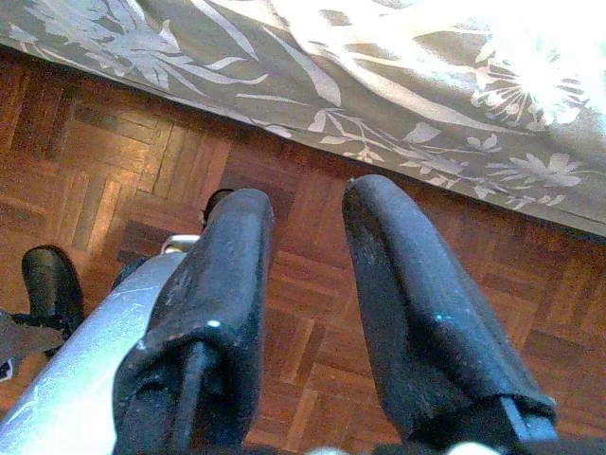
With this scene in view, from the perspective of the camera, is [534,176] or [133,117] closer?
[534,176]

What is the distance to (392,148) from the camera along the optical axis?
469 mm

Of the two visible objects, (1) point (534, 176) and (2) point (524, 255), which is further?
(2) point (524, 255)

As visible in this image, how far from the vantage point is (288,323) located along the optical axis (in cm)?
71.7

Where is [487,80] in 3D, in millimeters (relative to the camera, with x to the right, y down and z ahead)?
(136, -103, 271)

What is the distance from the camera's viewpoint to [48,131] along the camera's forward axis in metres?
0.620

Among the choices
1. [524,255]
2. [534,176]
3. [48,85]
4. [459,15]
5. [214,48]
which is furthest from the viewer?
[524,255]

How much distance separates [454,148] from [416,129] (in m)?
0.051

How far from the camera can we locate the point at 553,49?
25.1 centimetres

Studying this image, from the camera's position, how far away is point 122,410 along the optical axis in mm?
63

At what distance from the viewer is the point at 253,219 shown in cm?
7.4

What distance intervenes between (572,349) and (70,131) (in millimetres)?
1050

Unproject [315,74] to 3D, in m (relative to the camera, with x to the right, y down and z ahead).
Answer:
(0.014, -0.121, 0.308)

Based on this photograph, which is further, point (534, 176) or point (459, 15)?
point (534, 176)

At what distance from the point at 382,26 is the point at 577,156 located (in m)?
0.221

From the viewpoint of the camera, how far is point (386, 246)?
0.069 meters

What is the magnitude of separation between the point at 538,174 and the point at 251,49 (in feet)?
1.041

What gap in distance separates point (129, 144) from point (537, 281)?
0.809 m

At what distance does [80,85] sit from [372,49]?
539 mm

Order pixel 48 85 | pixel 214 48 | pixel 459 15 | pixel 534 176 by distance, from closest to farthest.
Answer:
pixel 459 15 < pixel 214 48 < pixel 534 176 < pixel 48 85

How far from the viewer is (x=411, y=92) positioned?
29.7cm

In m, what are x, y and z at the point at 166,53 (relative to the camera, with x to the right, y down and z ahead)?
(-0.119, -0.152, 0.339)

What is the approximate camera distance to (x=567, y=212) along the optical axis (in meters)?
0.538
